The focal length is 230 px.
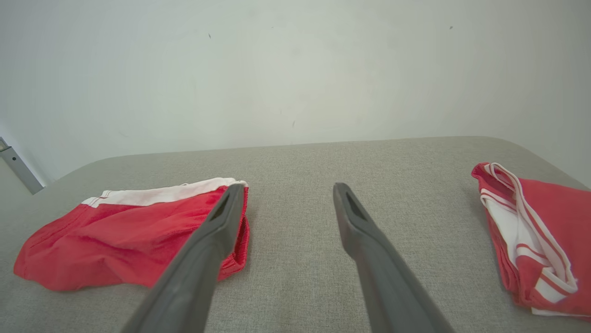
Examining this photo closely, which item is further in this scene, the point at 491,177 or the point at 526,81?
the point at 526,81

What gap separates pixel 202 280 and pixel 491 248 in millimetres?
278

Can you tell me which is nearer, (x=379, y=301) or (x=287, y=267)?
(x=379, y=301)

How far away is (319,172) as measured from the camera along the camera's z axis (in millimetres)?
367

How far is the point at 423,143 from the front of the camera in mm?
440

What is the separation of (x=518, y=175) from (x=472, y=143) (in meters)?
0.122

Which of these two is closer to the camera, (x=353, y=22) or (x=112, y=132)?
(x=353, y=22)

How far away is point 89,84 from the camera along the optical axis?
0.649m

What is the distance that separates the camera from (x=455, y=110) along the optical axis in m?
0.560

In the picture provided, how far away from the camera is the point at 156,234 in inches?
8.75

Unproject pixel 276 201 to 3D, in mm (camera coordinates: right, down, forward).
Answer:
(-26, 25, 316)

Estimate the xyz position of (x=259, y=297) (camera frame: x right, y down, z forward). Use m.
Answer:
(-0.034, 0.109, 0.214)

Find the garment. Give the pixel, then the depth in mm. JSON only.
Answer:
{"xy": [115, 236], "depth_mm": 249}

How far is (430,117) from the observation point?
1.895 feet

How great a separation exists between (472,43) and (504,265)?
20.49 inches

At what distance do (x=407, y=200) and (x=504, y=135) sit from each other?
51.6 centimetres

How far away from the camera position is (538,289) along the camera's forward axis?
159 mm

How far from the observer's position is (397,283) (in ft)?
0.204
